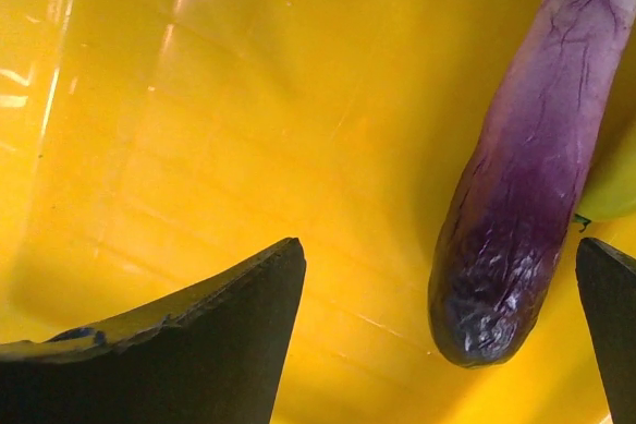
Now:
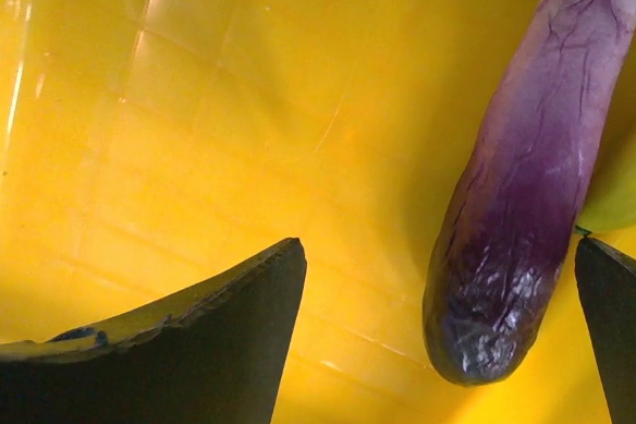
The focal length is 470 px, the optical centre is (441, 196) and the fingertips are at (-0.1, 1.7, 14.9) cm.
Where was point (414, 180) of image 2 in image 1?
[422, 168]
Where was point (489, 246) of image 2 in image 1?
[492, 229]
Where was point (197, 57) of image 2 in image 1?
[221, 49]
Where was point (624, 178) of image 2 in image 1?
[622, 167]
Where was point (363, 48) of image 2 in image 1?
[375, 42]
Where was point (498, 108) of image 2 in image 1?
[502, 99]
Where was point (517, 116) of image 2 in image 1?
[520, 106]
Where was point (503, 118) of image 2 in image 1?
[507, 108]
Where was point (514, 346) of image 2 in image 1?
[515, 327]
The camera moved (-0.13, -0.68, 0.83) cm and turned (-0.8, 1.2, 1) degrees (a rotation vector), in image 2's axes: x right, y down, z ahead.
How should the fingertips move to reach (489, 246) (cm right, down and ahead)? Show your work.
Same point in image 1: (492, 229)
Lens distortion: small
Corrected for the turn = (492, 229) rotated by (0.8, -1.2, -1) degrees = (483, 222)
Parallax in y = 222 - 246 = -24 px
Pixels from centre = 222 - 196 = 26 px
Depth = (focal length · move down - pixels from centre · move ahead) / parallax = (470 · (-0.68) - 26 · 0.83) / (-24) = (-319.6 - 21.58) / (-24) = -341.18 / (-24) = 14.2 cm
Right of the camera = (x - centre x) · depth / focal length = (489 - 441) · 14.2 / 470 = 1.5 cm
Down from the camera = (y - centre y) · depth / focal length = (246 - 196) · 14.2 / 470 = 1.5 cm
From the fingertips = (right, down, depth) - fingertips = (1.5, 1.5, 14.2) - (-0.1, 1.7, 14.9) = (1.6, -0.2, -0.7) cm
Between the fingers? yes
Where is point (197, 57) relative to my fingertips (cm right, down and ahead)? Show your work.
Same point in image 1: (221, 49)
Lens distortion: small
Corrected for the turn = (221, 49) rotated by (0.8, -1.2, -1) degrees = (205, 44)
Parallax in y = 44 - 57 = -13 px
Pixels from centre = 44 - 196 = -152 px
Depth = (focal length · move down - pixels from centre · move ahead) / parallax = (470 · (-0.68) - (-152) · 0.83) / (-13) = (-319.6 - (-126.16)) / (-13) = -193.44 / (-13) = 14.9 cm
Right of the camera = (x - centre x) · depth / focal length = (197 - 441) · 14.9 / 470 = -7.7 cm
Down from the camera = (y - centre y) · depth / focal length = (57 - 196) · 14.9 / 470 = -4.4 cm
From the fingertips = (right, down, depth) - fingertips = (-7.7, -4.4, 14.9) - (-0.1, 1.7, 14.9) = (-7.6, -6.1, 0.0) cm
Between the fingers? no
